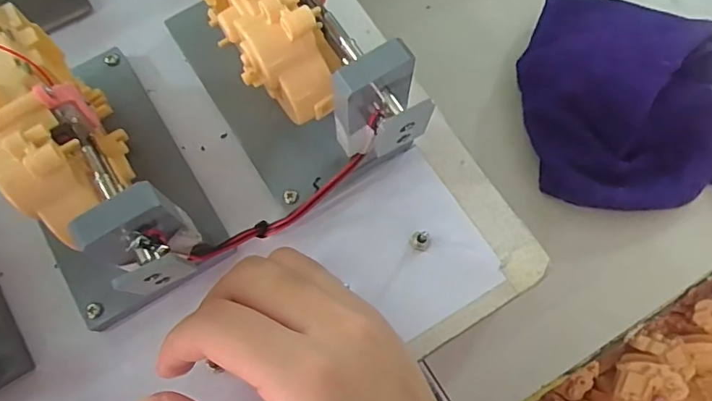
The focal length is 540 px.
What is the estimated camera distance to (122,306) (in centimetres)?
22.6

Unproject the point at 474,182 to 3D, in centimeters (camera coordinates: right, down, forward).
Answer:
(5.6, -0.9, 25.5)

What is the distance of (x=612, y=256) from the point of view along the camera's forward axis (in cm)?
31.6

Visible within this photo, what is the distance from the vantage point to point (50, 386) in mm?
224

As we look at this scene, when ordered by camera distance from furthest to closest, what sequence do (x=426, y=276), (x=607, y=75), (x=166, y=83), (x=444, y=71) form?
(x=444, y=71) > (x=607, y=75) > (x=166, y=83) > (x=426, y=276)

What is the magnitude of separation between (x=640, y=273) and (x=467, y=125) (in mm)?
131

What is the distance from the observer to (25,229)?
0.236m

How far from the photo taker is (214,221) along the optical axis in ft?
0.785

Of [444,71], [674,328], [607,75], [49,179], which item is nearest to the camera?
[49,179]

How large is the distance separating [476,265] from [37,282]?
0.198 meters

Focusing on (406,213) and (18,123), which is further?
(406,213)

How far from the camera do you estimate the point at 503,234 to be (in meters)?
0.246

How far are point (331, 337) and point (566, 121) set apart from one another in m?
0.200

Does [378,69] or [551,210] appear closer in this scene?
[378,69]

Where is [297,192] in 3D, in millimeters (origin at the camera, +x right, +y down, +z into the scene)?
(-27, -4, 241)

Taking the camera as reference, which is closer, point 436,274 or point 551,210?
point 436,274

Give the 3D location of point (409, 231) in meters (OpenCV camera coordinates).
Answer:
(0.024, 0.014, 0.246)

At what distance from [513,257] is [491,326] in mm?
74

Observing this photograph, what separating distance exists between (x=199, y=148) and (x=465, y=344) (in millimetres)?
178

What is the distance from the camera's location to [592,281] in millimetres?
309

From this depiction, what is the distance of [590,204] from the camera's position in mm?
311

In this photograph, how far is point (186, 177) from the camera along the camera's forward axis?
0.806ft

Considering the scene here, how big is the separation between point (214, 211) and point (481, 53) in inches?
8.22
